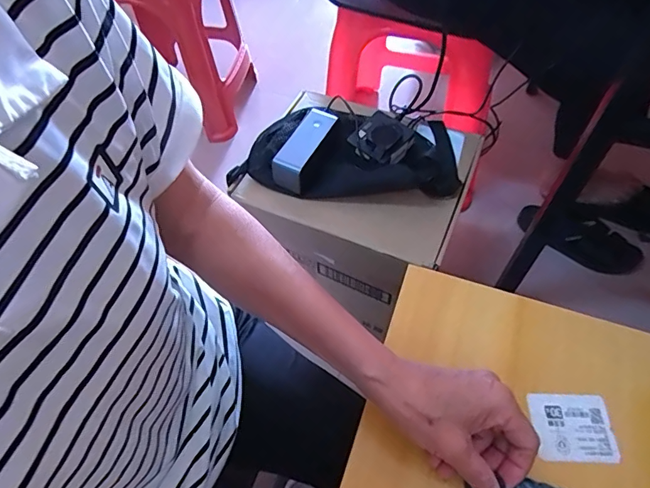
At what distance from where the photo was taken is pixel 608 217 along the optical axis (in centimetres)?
113.9

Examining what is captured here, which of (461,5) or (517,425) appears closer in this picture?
(517,425)

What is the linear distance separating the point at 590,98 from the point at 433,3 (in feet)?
1.419

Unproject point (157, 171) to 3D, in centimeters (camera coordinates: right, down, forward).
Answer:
(-11.1, -4.8, 29.9)

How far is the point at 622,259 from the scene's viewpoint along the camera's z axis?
3.207 ft

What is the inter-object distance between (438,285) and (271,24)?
6.056 ft

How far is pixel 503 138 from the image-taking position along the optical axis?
1.167 metres

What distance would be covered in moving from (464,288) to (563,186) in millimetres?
765

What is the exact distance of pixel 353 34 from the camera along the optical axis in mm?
912

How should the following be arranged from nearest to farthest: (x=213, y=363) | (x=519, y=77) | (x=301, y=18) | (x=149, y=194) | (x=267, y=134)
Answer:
(x=149, y=194) → (x=213, y=363) → (x=267, y=134) → (x=519, y=77) → (x=301, y=18)

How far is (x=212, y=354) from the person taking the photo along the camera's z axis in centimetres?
40.7

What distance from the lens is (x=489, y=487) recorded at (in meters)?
0.311

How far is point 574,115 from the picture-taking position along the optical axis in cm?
94.2

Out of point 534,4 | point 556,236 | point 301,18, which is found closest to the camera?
point 534,4

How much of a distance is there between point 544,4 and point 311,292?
752 millimetres

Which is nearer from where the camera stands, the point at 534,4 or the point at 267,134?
the point at 267,134

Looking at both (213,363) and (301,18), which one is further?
(301,18)

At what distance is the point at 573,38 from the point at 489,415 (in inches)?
30.76

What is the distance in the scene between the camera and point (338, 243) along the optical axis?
2.101ft

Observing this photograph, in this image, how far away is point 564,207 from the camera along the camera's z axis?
105.5 cm

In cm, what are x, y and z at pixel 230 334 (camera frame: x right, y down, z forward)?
(-9.6, 9.2, 46.0)

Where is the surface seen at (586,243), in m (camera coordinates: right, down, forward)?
(0.578, -0.002, 1.015)

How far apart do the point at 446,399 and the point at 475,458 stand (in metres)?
0.047
